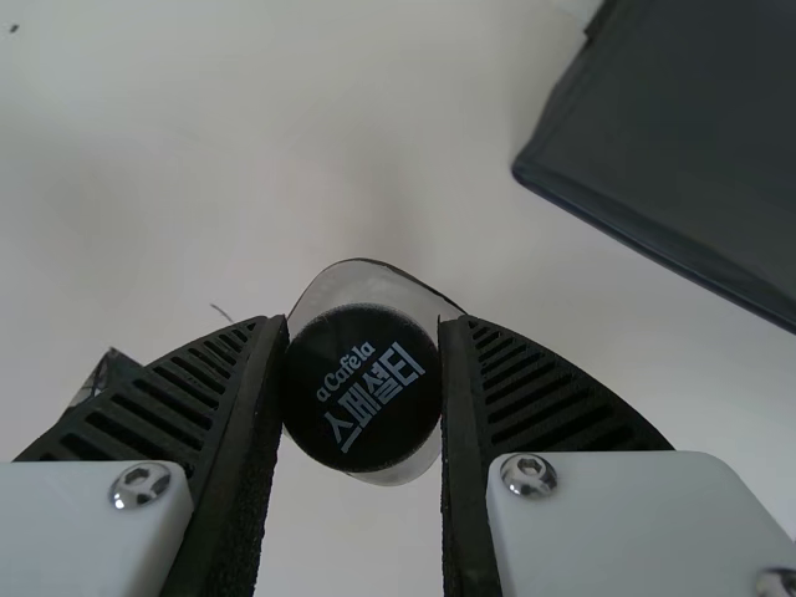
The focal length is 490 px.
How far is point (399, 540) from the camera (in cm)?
30.4
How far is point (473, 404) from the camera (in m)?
0.09
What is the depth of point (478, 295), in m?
0.33
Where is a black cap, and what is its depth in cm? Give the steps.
Pixel: (361, 384)
Opposite edges: (360, 305), (360, 472)
Span in the image = 472 − 305 = 167 px
Actual span ≈ 3.8 cm
Depth = focal length × actual span / span in the image = 490 × 3.8 / 167 = 11.1 cm
